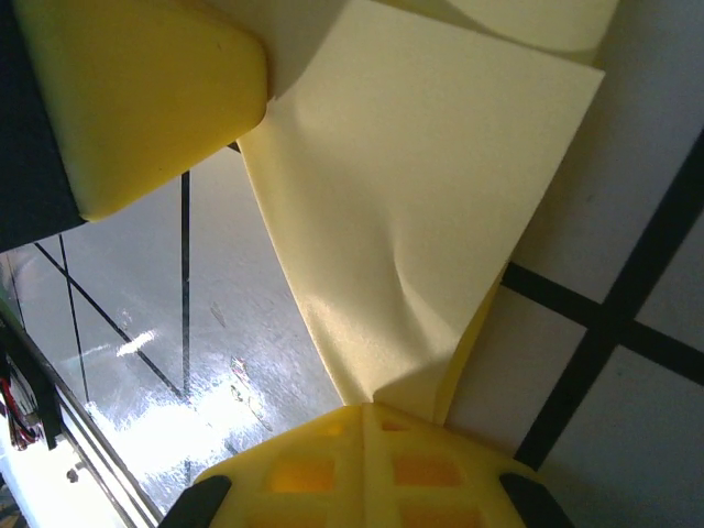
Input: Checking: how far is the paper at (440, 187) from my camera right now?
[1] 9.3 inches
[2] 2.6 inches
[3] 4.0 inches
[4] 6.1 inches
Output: 2
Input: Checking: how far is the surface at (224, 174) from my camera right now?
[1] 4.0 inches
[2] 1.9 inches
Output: 1
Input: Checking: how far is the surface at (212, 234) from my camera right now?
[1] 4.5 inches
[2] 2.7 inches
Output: 1
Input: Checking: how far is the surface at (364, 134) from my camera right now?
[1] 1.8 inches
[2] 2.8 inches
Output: 2
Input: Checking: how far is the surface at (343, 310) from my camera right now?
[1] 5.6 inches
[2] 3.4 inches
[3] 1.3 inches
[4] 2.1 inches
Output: 2
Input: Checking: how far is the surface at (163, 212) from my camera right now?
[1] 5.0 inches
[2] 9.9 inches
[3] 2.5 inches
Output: 1
